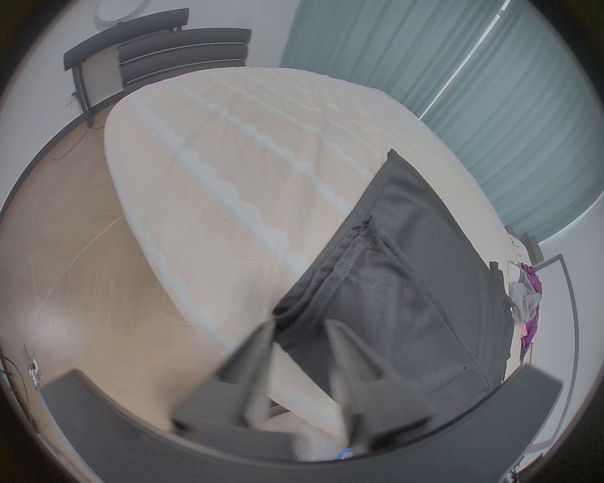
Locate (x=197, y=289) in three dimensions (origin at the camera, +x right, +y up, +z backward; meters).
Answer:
(-0.070, -0.032, -0.096)

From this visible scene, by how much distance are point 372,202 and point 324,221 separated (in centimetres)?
6.9

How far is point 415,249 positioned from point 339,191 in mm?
108

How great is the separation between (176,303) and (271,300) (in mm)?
73

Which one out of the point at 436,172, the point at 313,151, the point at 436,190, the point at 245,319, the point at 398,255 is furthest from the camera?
the point at 436,172

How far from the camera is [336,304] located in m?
0.110

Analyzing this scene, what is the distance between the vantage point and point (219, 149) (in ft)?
0.447

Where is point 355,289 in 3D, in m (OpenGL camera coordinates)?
(0.041, -0.037, -0.120)

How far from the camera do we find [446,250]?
0.606 ft

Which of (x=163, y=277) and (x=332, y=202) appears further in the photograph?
(x=332, y=202)

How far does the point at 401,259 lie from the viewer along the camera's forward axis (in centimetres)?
14.7

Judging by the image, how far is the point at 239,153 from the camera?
0.141 m

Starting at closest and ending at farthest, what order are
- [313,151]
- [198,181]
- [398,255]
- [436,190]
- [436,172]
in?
[198,181] < [398,255] < [313,151] < [436,190] < [436,172]

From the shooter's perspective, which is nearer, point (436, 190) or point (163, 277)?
point (163, 277)

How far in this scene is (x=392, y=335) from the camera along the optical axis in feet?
0.340

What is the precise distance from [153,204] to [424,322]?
0.252 metres

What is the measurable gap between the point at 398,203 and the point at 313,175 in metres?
0.113

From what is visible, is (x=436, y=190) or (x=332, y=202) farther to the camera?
(x=436, y=190)

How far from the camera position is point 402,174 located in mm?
210

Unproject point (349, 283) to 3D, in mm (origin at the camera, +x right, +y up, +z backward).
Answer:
(37, -32, -120)

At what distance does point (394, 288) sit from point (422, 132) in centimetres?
82.4

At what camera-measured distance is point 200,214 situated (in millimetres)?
110

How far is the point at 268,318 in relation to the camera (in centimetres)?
9.8
